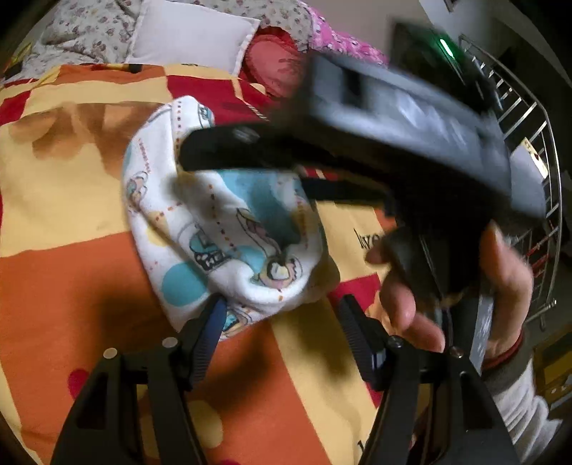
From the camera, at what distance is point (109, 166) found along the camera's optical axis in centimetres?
13.3

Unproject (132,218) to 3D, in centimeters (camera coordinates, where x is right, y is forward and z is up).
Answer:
(-10.9, 12.9, 1.6)

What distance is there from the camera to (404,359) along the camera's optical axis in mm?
63

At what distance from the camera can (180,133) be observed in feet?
0.382

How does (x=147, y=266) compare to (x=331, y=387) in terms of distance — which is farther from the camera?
(x=331, y=387)

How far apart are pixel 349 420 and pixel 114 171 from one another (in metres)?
0.313

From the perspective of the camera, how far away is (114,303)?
11.8 centimetres

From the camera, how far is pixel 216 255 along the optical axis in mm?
118

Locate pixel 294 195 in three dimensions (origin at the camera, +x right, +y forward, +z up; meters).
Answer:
(0.007, 0.133, 0.028)

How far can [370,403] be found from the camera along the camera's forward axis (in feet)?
0.576

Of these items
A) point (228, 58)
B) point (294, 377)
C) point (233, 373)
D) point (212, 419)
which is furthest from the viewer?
point (228, 58)

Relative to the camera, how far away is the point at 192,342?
76mm

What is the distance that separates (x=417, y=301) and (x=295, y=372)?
12.2cm

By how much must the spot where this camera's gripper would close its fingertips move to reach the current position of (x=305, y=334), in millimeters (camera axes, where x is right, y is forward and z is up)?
(20, 58, -51)

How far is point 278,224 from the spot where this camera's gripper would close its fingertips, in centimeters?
4.4

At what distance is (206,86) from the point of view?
11.10 inches

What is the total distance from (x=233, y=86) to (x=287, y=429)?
479mm

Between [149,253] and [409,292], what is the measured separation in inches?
6.10

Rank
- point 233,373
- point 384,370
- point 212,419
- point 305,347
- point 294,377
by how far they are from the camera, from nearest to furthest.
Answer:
point 384,370 → point 212,419 → point 233,373 → point 294,377 → point 305,347

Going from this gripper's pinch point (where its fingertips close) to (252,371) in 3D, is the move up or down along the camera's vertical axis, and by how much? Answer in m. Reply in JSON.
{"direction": "down", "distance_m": 0.066}

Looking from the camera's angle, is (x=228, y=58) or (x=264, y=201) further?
(x=228, y=58)

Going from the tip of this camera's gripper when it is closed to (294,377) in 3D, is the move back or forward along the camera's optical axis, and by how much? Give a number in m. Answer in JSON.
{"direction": "forward", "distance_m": 0.029}

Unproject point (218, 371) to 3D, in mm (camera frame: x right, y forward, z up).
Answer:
(-48, 134, -95)

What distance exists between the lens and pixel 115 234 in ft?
0.452

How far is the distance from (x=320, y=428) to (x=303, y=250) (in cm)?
16.3

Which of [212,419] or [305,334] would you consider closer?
[212,419]

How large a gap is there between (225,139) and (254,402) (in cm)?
17.0
